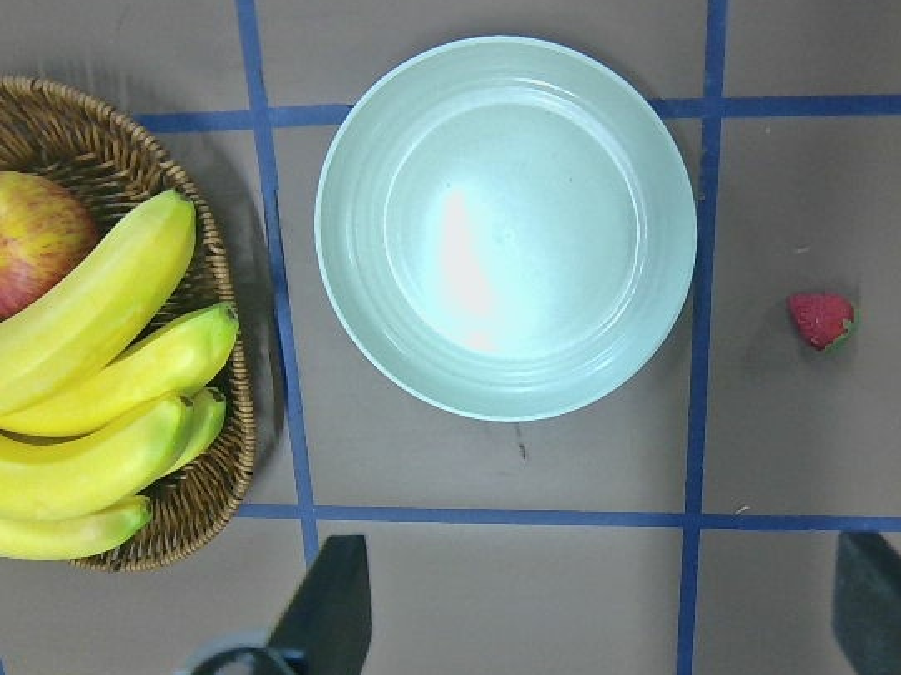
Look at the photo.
> The plate near (506,226) — depth (inches)? Answer in a sentence.
The depth of the plate near (506,226) is 16.5 in.
> Width of the plate near (506,226) please. Give it in inches. Answer in a sentence.
The plate near (506,226) is approximately 7.8 in in width.
